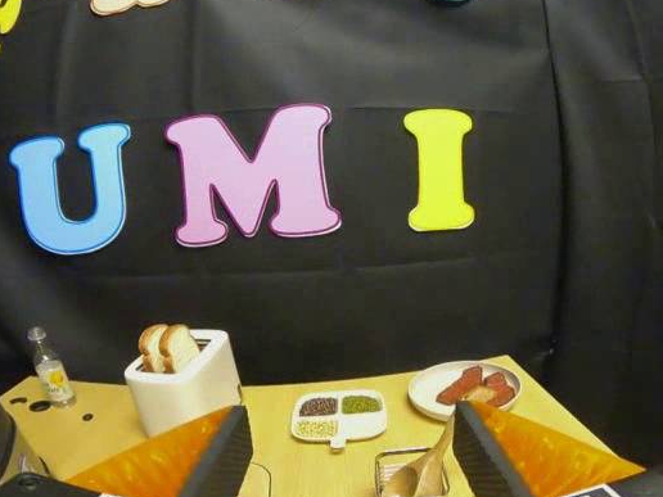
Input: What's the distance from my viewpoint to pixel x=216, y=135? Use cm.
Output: 83.5cm
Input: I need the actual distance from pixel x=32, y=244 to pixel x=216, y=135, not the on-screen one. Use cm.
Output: 54.1cm
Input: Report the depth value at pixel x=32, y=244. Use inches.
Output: 31.1in
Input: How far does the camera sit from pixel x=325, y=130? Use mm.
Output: 869mm
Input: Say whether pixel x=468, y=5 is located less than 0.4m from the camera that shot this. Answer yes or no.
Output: no
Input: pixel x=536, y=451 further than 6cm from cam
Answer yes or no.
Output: yes
